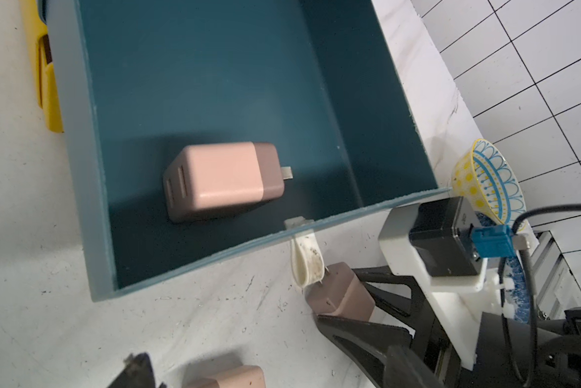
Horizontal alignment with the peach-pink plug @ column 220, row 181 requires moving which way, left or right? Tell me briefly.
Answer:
Looks like left.
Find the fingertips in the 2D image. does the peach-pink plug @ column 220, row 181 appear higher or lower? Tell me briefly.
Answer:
The peach-pink plug @ column 220, row 181 is higher in the 2D image.
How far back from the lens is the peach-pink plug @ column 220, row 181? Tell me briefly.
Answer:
Maybe 5.1 inches.
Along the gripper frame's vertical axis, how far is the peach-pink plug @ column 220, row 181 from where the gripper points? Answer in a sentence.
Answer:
You need 1.1 inches up.
